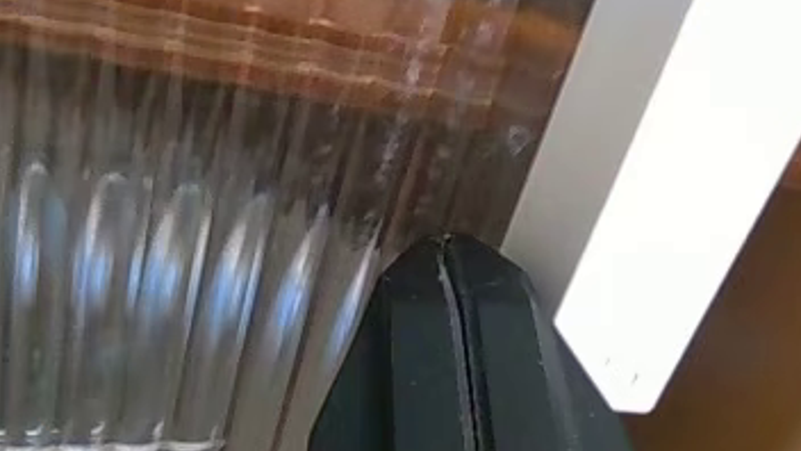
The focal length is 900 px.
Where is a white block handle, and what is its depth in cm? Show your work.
Location: (690, 149)
Endpoints: (558, 99), (763, 208)
Size in pixels = sqrt((763 - 558)^2 + (208 - 99)^2) = 232 px
Physical size ≈ 2.3 cm
Depth = focal length * physical size / size in pixels = 900 * 2.3 / 232 = 8.9 cm
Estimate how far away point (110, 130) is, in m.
0.102
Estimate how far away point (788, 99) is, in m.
0.083
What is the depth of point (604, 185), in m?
0.086
